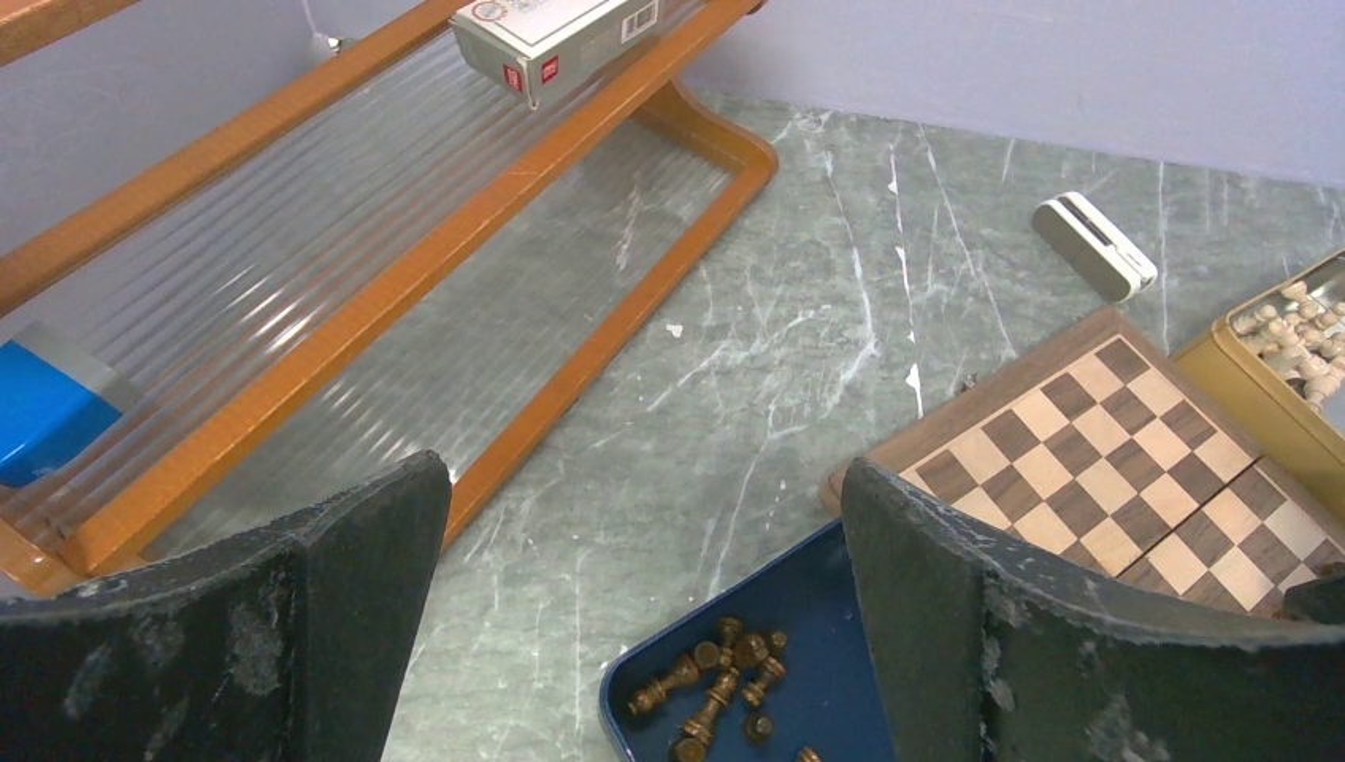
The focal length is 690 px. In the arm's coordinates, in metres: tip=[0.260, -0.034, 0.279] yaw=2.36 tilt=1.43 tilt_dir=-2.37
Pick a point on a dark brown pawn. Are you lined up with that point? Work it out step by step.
Dark brown pawn: at (684, 675)
Spot straight below the gripper: (600, 665)
Offset right in the picture: about 0.044 m
Offset up in the picture: about -0.007 m
Picture right, in the arm's axes = (cos(yaw), sin(yaw)) = (cos(2.36), sin(2.36)) = (-0.710, 0.704)
Picture up, in the arm's axes = (-sin(yaw), cos(yaw)) = (-0.704, -0.710)
Move = offset right * picture right + offset up * picture up = 0.044 * (-0.710, 0.704) + (-0.007) * (-0.704, -0.710) = (-0.026, 0.036) m
Target = tip + move = (0.260, -0.034) + (-0.026, 0.036) = (0.234, 0.002) m
Distance to move = sqrt((-0.026)^2 + 0.036^2) = 0.044 m
Lined up (within 0.02 m)? 0.044 >= 0.02, so no
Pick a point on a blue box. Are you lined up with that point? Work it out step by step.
Blue box: at (67, 396)
Spot straight below the gripper: (600, 665)
Offset right in the picture: about -0.206 m
Offset up in the picture: about 0.062 m
Picture right, in the arm's axes = (cos(yaw), sin(yaw)) = (cos(2.36), sin(2.36)) = (-0.710, 0.704)
Picture up, in the arm's axes = (-sin(yaw), cos(yaw)) = (-0.704, -0.710)
Move = offset right * picture right + offset up * picture up = -0.206 * (-0.710, 0.704) + 0.062 * (-0.704, -0.710) = (0.103, -0.189) m
Target = tip + move = (0.260, -0.034) + (0.103, -0.189) = (0.363, -0.223) m
Distance to move = sqrt(0.103^2 + (-0.189)^2) = 0.215 m
Lined up (within 0.02 m)? 0.215 >= 0.02, so no
